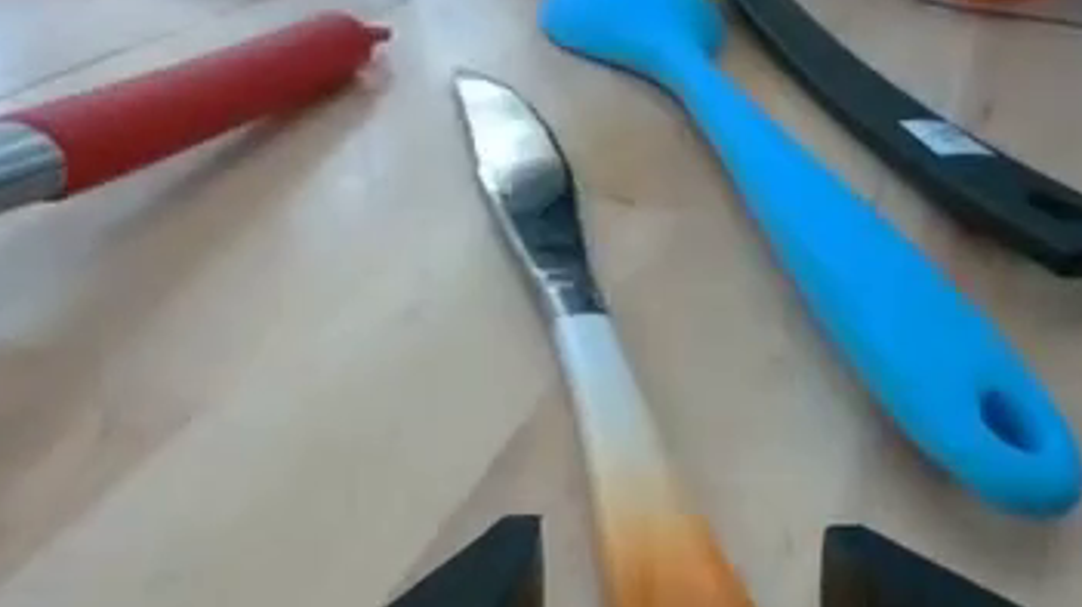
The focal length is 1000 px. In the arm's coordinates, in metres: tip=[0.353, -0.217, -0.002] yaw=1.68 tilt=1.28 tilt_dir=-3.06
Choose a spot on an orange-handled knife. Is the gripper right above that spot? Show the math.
Orange-handled knife: pixel (618, 519)
Going straight down, the gripper lands at: (686, 562)
Offset right in the image: about -0.007 m
Offset up in the image: about 0.007 m
Image right, in the arm's axes = (cos(yaw), sin(yaw)) = (cos(1.68), sin(1.68)) = (-0.109, 0.994)
Image up, in the arm's axes = (-sin(yaw), cos(yaw)) = (-0.994, -0.109)
Move = offset right * image right + offset up * image up = -0.007 * (-0.109, 0.994) + 0.007 * (-0.994, -0.109) = (-0.006, -0.008) m
New position = tip + move = (0.353, -0.217) + (-0.006, -0.008) = (0.347, -0.225) m
Distance to move = sqrt((-0.006)^2 + (-0.008)^2) = 0.010 m
Lined up (within 0.02 m)? 0.010 < 0.02, so yes
